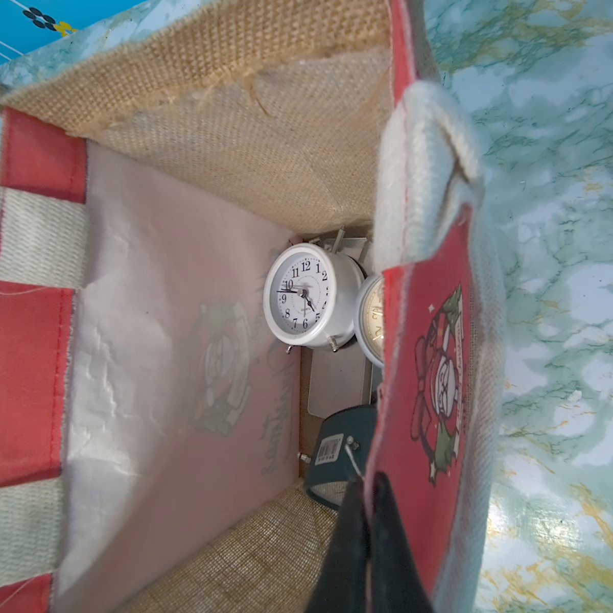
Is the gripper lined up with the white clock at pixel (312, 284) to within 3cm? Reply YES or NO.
NO
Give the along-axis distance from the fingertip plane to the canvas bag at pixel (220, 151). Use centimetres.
13.4cm
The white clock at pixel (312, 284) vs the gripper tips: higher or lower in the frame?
higher
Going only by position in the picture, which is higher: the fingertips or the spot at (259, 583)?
the fingertips
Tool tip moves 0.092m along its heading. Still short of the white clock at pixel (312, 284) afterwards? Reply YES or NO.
YES
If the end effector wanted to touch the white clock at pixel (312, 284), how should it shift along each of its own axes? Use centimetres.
3.5cm left, 3.1cm down and 20.5cm forward
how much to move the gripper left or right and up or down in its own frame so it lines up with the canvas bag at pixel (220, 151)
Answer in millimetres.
72mm left and 73mm up
